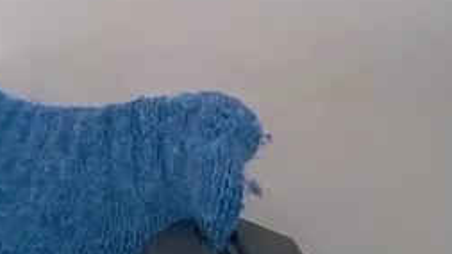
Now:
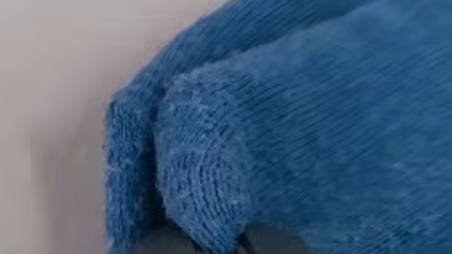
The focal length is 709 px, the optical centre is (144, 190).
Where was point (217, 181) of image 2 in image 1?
moved
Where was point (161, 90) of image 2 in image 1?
moved
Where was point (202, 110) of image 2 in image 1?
moved
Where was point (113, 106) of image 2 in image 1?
moved
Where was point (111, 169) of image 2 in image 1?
moved
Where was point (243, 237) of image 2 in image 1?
on the gripper
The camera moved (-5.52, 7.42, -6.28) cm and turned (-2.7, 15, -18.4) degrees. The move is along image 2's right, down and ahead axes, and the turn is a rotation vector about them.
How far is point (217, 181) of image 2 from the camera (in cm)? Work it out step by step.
Match in image 1: it moved, so can't triangulate
Depth ~ 9.4 cm
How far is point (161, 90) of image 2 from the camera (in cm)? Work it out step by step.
Match in image 1: it moved, so can't triangulate
Depth ~ 11.2 cm
